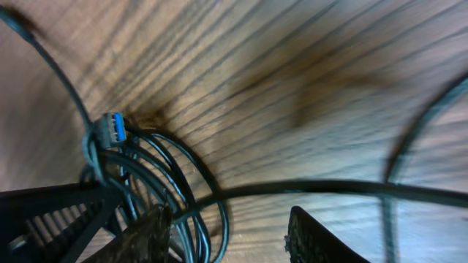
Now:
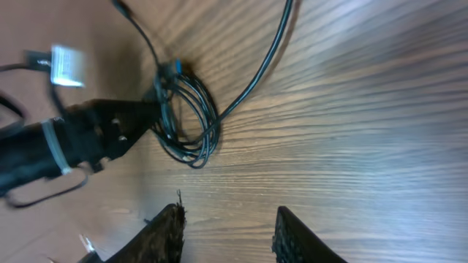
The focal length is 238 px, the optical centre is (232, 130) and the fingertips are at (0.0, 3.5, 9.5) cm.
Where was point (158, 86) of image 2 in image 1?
[95, 160]
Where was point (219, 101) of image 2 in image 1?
[219, 170]
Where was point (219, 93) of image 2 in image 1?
[217, 156]
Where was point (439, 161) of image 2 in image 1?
out of view
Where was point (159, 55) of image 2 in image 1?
[92, 108]
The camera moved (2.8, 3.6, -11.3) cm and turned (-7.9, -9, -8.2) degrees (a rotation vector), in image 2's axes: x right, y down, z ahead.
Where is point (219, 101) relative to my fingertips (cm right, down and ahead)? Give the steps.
Match in image 1: (219, 170)
Lens distortion: small
Corrected for the turn = (219, 170) rotated by (7.9, 9, 8.2) degrees = (253, 137)
Shift in y = 137 - 101 = 36 px
Pixels from centre = 137 - 130 = 7 px
Depth = (focal length × move down - pixels from centre × move ahead) / shift = (238 × 3.6 - 7 × (-11.3)) / 36 = (856.8 - (-79.1)) / 36 = 935.9 / 36 = 26.0 cm
Right of the camera = (x - centre x) × depth / focal length = (219 - 232) × 26.0 / 238 = -1.4 cm
Down from the camera = (y - centre y) × depth / focal length = (101 - 130) × 26.0 / 238 = -3.2 cm
Offset = (right, down, depth) - fingertips = (-1.4, -3.2, 26.0) - (0.0, 3.5, 9.5) = (-1.4, -6.7, 16.5) cm
If I closed now, would that point be between the fingertips? no
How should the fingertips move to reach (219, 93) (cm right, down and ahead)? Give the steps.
Match in image 1: (217, 156)
Lens distortion: small
Corrected for the turn = (217, 156) rotated by (7.9, 9, 8.2) degrees = (253, 123)
Shift in x = 253 - 219 = 34 px
Pixels from centre = 253 - 232 = 21 px
Depth = (focal length × move right - pixels from centre × move ahead) / shift = (238 × 2.8 - 21 × (-11.3)) / 34 = (666.4 - (-237.3)) / 34 = 903.7 / 34 = 26.6 cm
Right of the camera = (x - centre x) × depth / focal length = (219 - 232) × 26.6 / 238 = -1.5 cm
Down from the camera = (y - centre y) × depth / focal length = (93 - 130) × 26.6 / 238 = -4.1 cm
Offset = (right, down, depth) - fingertips = (-1.5, -4.1, 26.6) - (0.0, 3.5, 9.5) = (-1.5, -7.6, 17.1) cm
If I closed now, would that point be between the fingertips? no
